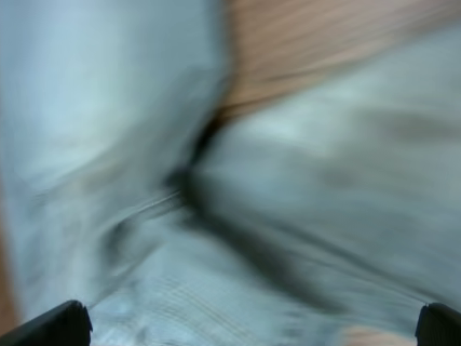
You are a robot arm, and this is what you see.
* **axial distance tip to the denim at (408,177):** 14.4 cm
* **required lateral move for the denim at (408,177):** right
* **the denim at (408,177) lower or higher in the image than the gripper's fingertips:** higher
